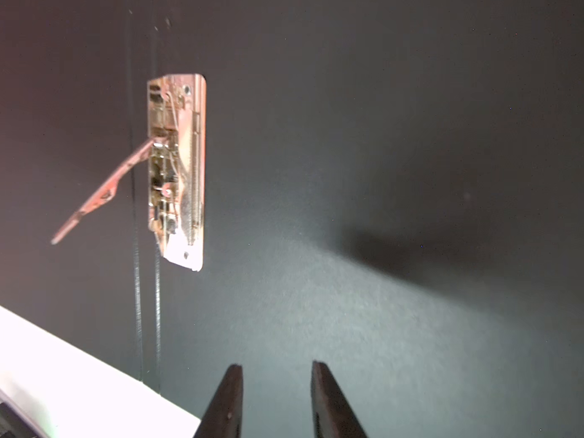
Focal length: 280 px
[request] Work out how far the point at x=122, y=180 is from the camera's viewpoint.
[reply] around 17.8 centimetres
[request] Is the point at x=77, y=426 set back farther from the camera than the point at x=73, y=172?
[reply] yep
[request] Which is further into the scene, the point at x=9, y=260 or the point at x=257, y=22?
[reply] the point at x=9, y=260
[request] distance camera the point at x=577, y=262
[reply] around 10.2 centimetres
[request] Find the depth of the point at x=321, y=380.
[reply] around 8.3 centimetres
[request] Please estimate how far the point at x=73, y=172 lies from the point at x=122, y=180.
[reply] around 5.3 centimetres
